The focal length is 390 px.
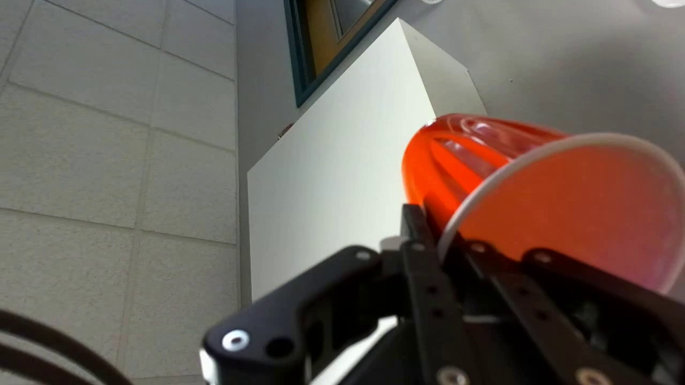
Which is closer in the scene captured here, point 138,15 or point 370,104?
point 370,104

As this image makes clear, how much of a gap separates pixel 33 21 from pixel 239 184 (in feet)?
3.371

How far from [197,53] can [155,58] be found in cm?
26.6

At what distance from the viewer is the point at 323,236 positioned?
975 mm

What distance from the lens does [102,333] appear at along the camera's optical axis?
1176 millimetres

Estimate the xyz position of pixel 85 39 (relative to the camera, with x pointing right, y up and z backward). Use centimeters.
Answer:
(-112.8, 66.6, -169.8)

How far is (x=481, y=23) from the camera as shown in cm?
111.0

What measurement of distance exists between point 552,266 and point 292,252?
0.974m

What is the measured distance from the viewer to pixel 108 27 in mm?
1812

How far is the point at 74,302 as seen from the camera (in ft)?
3.846

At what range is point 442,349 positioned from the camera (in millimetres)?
75

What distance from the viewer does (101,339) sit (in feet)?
3.829

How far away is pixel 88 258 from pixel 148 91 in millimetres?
852

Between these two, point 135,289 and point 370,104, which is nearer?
point 370,104

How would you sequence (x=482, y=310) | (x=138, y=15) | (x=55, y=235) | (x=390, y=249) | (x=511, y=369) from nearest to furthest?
(x=511, y=369), (x=482, y=310), (x=390, y=249), (x=55, y=235), (x=138, y=15)

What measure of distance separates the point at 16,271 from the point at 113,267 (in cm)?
24.3

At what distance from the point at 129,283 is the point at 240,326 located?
4.644ft

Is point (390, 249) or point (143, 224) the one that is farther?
point (143, 224)

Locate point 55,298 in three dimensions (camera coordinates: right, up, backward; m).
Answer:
(-0.852, -0.308, -1.150)

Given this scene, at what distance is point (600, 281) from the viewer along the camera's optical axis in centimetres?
10.8

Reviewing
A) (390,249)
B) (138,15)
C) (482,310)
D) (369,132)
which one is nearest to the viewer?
(482,310)

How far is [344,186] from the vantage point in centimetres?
95.7

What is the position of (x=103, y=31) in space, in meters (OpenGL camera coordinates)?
(-1.101, 0.733, -1.782)
